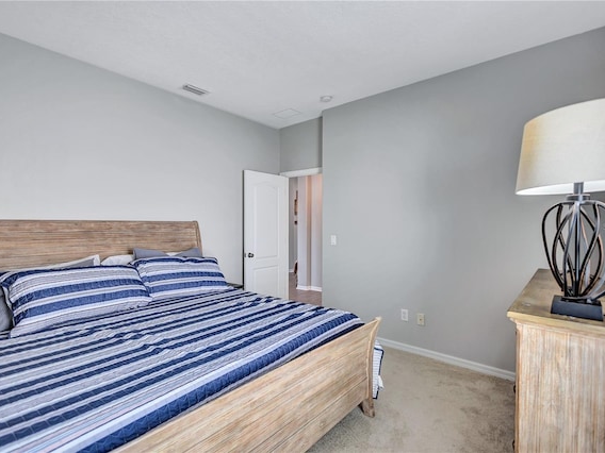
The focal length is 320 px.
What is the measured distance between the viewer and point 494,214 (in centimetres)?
265

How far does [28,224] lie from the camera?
7.79 ft

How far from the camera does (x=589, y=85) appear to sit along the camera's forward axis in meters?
2.28

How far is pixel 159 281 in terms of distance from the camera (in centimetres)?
254

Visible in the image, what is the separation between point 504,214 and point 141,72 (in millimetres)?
3343

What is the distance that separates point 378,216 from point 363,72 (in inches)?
54.5

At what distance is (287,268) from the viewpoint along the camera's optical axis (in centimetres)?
448

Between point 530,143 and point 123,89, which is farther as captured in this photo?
point 123,89

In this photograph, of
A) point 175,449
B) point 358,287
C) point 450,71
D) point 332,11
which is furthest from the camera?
point 358,287

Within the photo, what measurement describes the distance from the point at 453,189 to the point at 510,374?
5.19 ft

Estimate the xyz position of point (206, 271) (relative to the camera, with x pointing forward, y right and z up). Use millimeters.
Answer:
(2827, -851, -401)

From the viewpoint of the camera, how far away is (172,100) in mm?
3275

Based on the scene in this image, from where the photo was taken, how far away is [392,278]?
10.7 ft

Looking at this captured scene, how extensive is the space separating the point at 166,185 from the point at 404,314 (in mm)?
2716

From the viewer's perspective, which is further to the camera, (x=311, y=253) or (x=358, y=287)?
(x=311, y=253)

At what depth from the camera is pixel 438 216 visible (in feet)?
9.66

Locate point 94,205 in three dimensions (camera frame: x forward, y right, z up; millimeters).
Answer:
(2733, -1784, 177)

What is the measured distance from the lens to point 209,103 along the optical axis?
357 cm

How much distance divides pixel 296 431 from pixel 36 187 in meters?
2.53

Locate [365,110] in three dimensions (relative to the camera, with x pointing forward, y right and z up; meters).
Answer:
(3.43, 0.68, 1.25)

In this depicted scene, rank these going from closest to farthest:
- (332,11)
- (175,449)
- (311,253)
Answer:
(175,449), (332,11), (311,253)

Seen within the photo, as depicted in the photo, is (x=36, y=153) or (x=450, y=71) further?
(x=450, y=71)

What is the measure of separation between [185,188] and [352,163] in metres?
1.83
